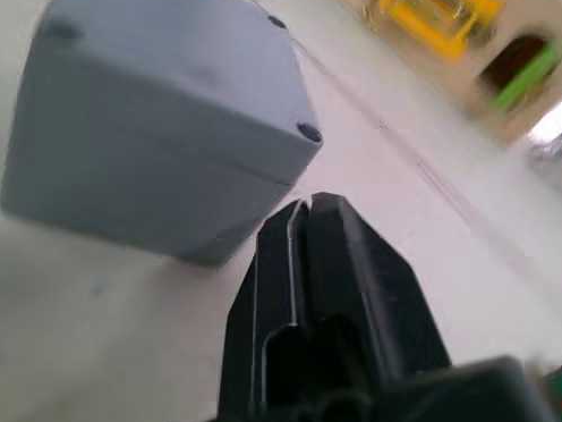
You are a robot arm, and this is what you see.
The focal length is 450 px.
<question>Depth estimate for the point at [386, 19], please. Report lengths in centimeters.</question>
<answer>43.6 centimeters</answer>
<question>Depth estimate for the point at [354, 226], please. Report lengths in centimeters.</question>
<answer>7.9 centimeters</answer>
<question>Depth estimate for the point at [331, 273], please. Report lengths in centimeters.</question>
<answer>7.0 centimeters</answer>
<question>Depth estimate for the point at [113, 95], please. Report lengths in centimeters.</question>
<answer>8.8 centimeters</answer>
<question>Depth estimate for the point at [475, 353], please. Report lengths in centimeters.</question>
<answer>18.6 centimeters</answer>
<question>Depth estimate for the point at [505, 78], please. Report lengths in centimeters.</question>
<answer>41.3 centimeters</answer>
